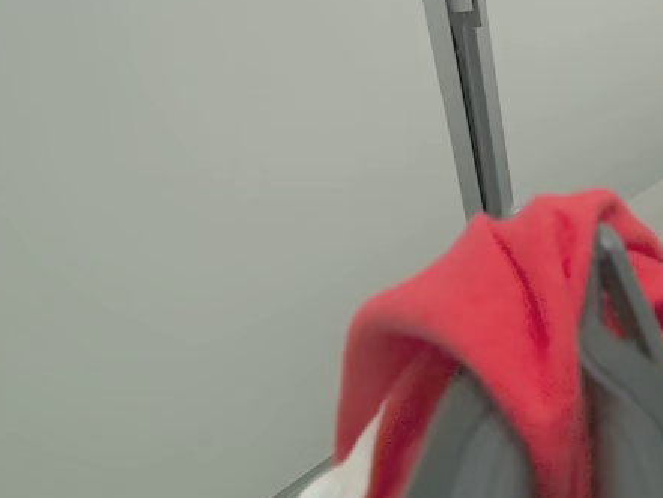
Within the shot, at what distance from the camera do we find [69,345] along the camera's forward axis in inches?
26.29

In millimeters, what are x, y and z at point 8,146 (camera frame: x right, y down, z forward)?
(-216, -74, 601)

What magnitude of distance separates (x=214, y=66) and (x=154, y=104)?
55 mm

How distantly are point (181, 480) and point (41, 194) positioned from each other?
11.54 inches

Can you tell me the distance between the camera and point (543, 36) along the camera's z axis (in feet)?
2.60

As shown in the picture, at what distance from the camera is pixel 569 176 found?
88.1 centimetres

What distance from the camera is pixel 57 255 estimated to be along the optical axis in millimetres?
641

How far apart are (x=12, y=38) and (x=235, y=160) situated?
0.18 metres

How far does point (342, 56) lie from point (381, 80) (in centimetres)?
4.8

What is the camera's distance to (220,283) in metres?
0.71

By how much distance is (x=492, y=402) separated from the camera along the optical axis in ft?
0.24

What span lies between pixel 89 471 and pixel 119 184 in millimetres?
246

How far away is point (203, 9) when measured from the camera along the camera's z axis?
24.73 inches

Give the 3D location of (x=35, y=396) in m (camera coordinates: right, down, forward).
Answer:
(-0.216, 0.111, 0.669)

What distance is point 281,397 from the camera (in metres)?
0.78

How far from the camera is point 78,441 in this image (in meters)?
0.70

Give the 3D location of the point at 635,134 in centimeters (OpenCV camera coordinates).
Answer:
(39.6, -15.2, 91.9)

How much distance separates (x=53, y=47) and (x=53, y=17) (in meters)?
0.02
